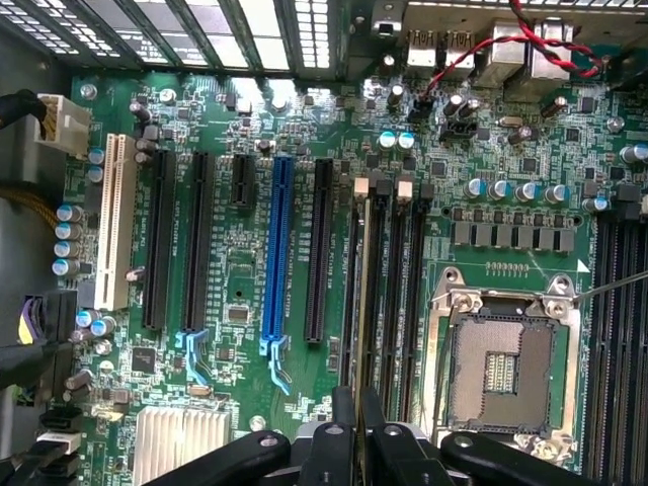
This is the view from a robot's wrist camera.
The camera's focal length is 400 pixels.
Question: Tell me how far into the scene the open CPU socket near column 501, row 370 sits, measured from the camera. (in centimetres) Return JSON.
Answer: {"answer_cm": 20.1}

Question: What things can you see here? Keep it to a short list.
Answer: Circuit board, expansion slots, memory slots, CPU socket, heatsink, capacitors, wires, black gripper

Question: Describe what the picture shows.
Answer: A black gripper reaches over a green computer motherboard inside a metal case, near a row of memory slots.

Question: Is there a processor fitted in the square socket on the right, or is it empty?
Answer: The socket is empty, with its contacts exposed.

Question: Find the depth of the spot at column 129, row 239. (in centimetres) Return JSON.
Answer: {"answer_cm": 20.2}

